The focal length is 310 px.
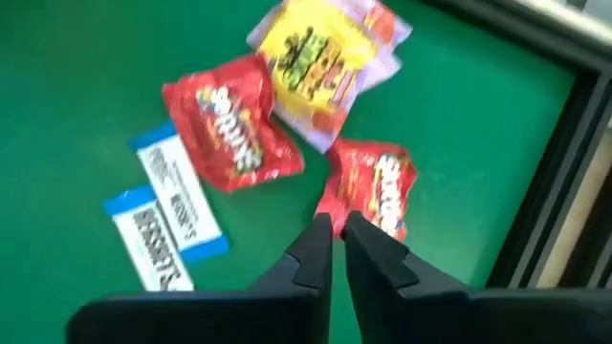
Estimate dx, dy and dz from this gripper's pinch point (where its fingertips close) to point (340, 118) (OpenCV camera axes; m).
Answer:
(0.009, -0.053, 0.094)

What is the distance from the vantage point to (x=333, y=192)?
0.686 ft

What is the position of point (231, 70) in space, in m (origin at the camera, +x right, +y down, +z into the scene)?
(-0.051, -0.066, 0.199)

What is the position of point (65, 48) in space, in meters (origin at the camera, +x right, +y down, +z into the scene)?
(-0.163, -0.082, 0.203)

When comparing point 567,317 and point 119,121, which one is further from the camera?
point 119,121

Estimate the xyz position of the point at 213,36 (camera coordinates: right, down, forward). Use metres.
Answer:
(-0.066, -0.091, 0.207)

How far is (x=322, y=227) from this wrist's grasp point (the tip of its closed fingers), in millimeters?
23

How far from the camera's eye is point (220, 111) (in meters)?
0.198

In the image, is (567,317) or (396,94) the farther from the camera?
(396,94)

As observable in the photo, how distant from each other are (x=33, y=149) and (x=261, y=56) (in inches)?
6.52

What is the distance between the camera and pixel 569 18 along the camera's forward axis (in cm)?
20.8

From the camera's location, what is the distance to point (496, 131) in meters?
0.223

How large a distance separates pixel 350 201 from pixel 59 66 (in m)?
0.212

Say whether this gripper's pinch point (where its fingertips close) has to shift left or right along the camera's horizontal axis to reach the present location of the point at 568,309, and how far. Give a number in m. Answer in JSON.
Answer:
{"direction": "right", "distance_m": 0.018}

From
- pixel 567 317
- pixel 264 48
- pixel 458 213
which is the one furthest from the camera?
pixel 458 213

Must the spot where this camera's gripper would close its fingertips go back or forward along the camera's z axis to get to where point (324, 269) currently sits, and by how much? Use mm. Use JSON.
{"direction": "back", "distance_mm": 44}

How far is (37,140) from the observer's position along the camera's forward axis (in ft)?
0.674

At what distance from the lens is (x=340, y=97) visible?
198 millimetres

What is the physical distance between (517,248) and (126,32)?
31.0 centimetres

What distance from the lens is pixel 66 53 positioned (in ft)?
0.666

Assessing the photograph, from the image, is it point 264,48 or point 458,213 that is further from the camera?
point 458,213

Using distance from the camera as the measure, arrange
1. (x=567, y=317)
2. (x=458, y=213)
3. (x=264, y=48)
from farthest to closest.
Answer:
(x=458, y=213), (x=264, y=48), (x=567, y=317)

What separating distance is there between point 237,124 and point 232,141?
0.038 feet

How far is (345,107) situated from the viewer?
0.656 ft

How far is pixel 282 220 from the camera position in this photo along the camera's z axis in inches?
8.60

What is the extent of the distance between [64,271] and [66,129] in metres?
0.098

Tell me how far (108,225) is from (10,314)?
0.091m
